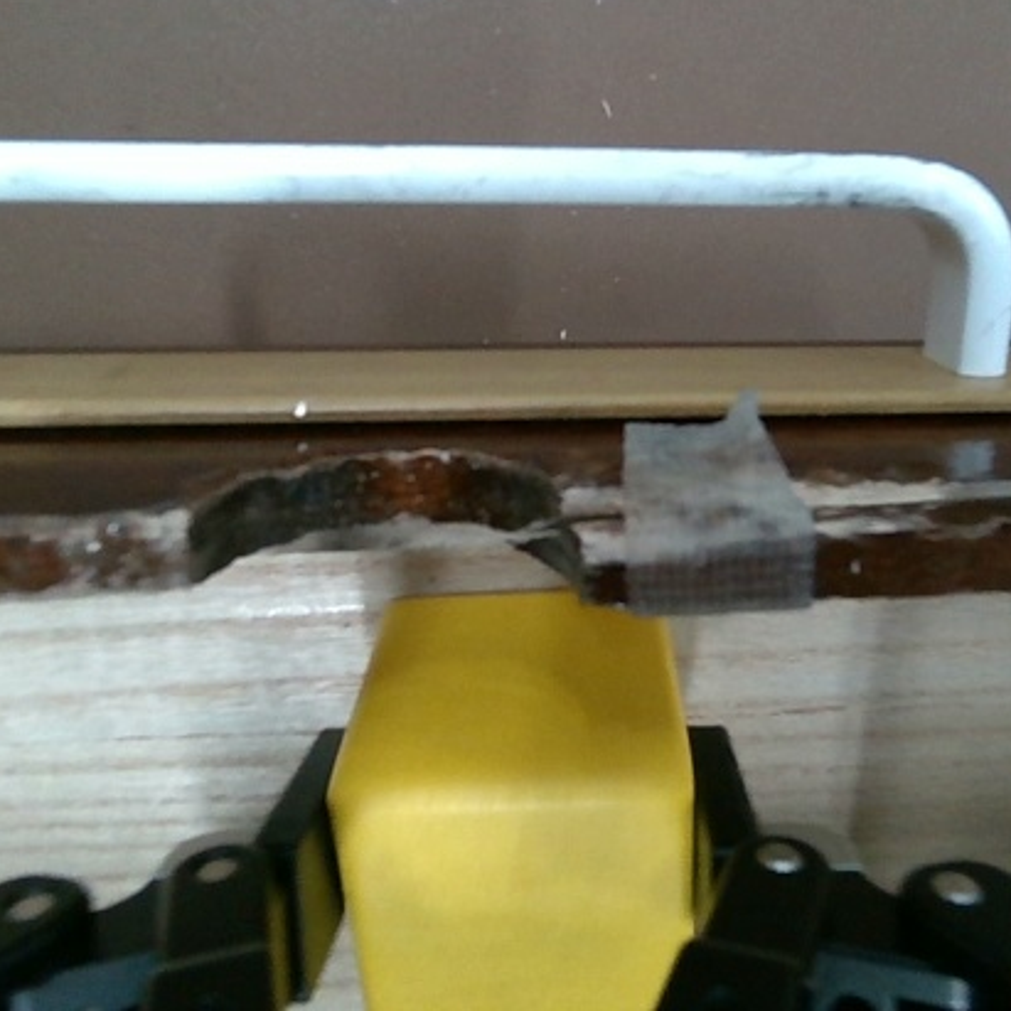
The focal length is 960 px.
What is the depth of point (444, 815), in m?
0.123
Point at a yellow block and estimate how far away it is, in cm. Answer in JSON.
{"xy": [512, 795], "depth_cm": 12.3}
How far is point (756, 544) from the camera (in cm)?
10.0
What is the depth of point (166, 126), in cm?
24.9
